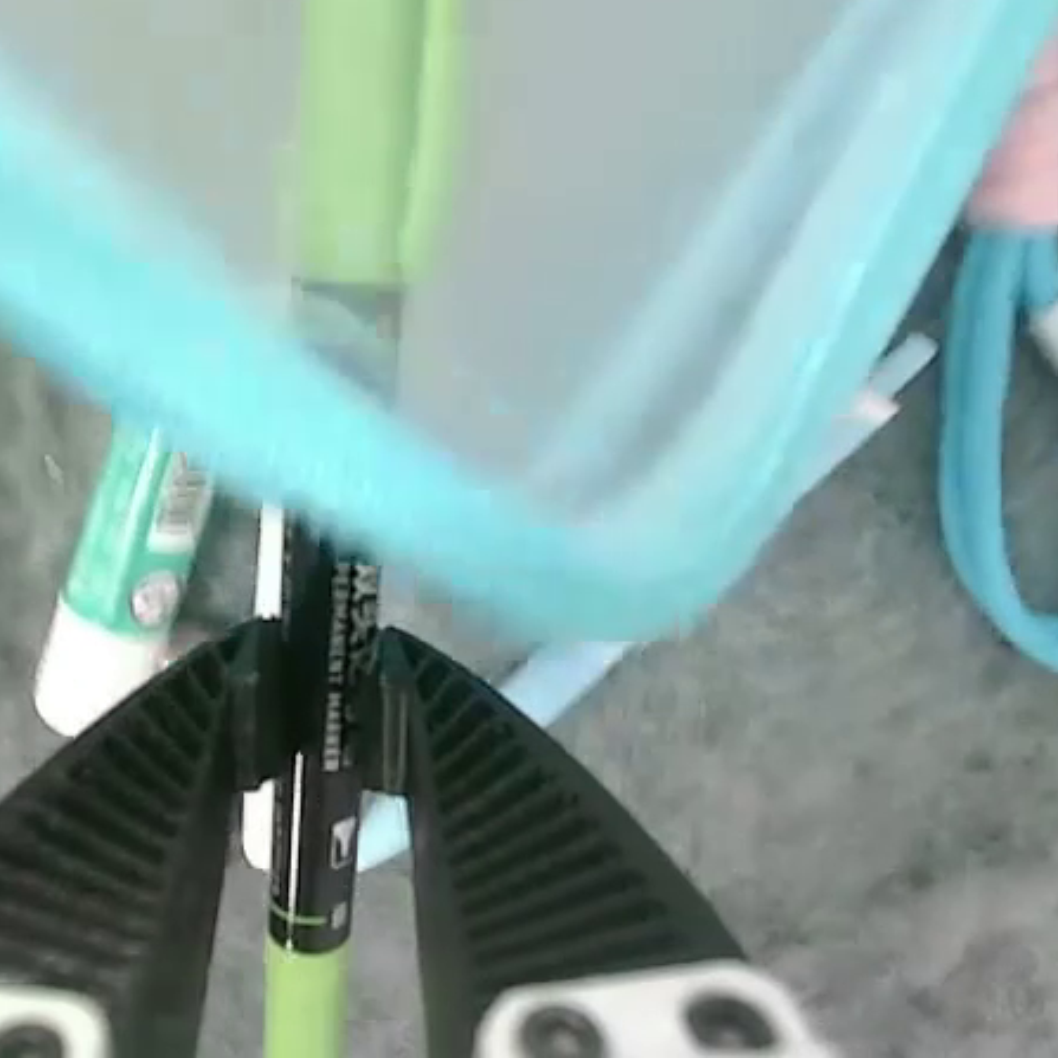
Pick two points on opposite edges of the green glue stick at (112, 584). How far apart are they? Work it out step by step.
Physical span: about 1.9 cm
Endpoints: (70, 572), (179, 603)
Span in the image = sqrt((179 - 70)^2 + (603 - 572)^2) = 113 px
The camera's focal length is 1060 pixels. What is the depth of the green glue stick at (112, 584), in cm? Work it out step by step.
Depth = focal length * physical span / span in the image = 1060 * 1.9 / 113 = 17.8 cm
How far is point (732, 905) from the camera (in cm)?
22.6
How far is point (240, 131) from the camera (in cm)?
17.1
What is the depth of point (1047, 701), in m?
0.210
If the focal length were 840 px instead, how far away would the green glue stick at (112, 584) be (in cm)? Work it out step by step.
Depth = focal length * physical span / span in the image = 840 * 1.9 / 113 = 14.1 cm
